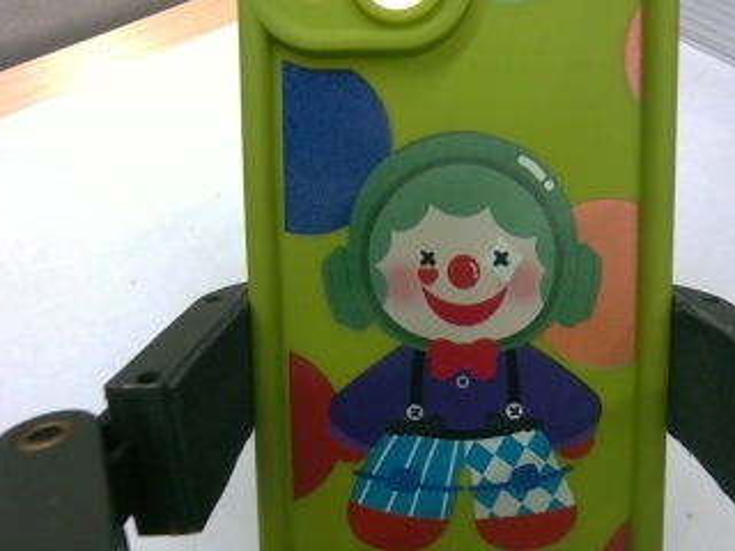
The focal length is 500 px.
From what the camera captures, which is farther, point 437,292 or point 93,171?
point 93,171

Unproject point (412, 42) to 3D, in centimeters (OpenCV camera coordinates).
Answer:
(0.7, -3.5, 7.4)

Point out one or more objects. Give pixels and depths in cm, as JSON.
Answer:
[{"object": "case", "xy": [462, 173], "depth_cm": 7.6}]

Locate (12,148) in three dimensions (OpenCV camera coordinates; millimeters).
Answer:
(-187, -68, 281)

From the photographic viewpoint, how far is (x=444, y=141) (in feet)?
0.25

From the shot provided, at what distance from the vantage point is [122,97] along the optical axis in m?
0.30

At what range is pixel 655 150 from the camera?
0.07 metres

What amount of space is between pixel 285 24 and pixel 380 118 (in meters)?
0.02

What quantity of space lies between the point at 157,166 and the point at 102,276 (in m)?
0.07

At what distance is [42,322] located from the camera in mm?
213

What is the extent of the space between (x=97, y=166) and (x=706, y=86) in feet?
1.05

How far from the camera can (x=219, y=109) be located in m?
0.28

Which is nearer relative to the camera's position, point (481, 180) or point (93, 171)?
point (481, 180)

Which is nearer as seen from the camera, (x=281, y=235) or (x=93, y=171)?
(x=281, y=235)

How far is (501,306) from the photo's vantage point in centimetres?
7.8

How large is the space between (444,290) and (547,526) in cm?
4.5

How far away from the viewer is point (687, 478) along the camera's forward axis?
14.8cm

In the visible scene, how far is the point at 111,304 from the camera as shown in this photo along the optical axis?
0.21 metres
